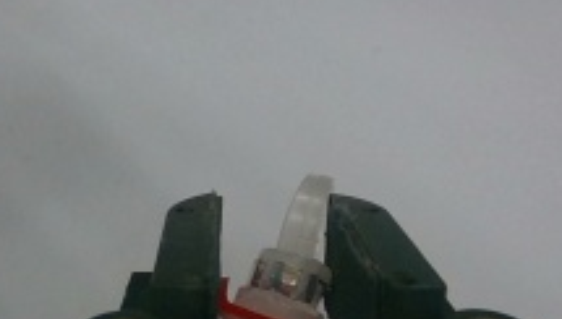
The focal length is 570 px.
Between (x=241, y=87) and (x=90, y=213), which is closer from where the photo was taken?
(x=90, y=213)

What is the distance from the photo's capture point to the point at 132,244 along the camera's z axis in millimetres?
182

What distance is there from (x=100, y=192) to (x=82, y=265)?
0.029m

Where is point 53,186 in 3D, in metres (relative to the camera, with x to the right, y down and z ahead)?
(-0.081, 0.010, 0.196)

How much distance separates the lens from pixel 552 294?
0.171 m

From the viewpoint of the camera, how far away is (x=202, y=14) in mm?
248

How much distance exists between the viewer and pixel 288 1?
0.252 m

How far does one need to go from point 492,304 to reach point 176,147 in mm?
116

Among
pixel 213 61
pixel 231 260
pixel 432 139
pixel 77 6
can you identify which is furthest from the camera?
pixel 77 6

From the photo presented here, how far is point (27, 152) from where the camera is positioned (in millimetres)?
205

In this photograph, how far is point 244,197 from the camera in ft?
0.632

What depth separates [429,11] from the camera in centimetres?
24.6

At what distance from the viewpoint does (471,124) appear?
8.27 inches

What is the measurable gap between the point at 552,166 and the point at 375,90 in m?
0.066

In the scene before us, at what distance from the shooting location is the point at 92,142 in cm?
20.8

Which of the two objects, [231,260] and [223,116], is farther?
[223,116]

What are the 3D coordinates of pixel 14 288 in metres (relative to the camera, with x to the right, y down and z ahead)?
(-0.086, 0.042, 0.172)

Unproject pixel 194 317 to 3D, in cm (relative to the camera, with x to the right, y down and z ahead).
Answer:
(-1.1, 2.0, 7.1)

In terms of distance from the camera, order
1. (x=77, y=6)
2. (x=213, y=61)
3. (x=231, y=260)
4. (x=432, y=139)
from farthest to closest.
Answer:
(x=77, y=6) > (x=213, y=61) > (x=432, y=139) > (x=231, y=260)

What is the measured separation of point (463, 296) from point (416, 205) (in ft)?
0.109

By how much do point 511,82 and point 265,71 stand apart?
0.299 feet

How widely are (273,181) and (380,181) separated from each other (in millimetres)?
36
